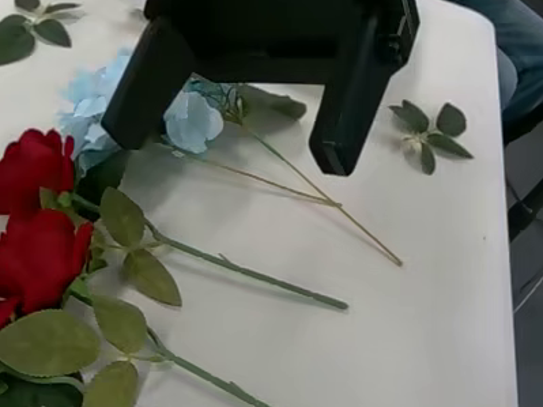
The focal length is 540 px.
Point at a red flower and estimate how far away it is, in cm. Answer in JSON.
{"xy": [38, 260], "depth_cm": 35.8}
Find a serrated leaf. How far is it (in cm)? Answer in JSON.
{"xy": [45, 342], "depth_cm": 34.7}
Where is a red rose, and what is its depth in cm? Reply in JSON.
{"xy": [18, 181], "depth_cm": 40.4}
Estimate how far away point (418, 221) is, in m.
0.539
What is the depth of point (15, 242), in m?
0.363
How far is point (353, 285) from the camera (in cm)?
46.6
